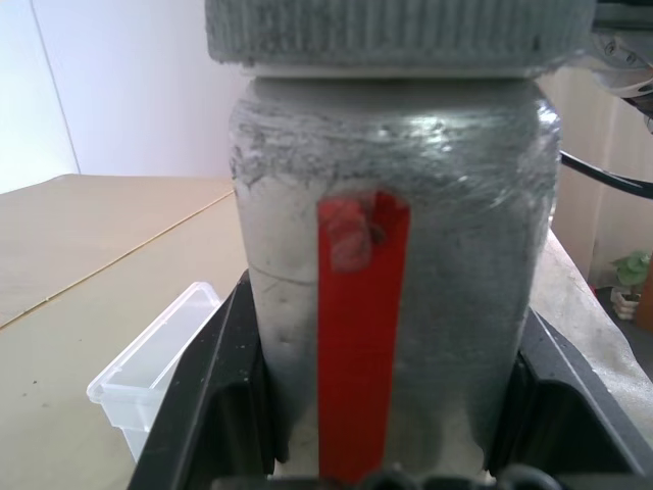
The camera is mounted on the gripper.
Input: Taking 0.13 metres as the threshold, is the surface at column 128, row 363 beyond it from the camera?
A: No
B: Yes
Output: B
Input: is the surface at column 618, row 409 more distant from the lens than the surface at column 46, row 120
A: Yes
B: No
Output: B
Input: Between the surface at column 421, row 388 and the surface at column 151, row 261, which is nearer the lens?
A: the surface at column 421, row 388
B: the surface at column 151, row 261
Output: A
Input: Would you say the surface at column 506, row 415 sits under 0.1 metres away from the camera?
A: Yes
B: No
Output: A
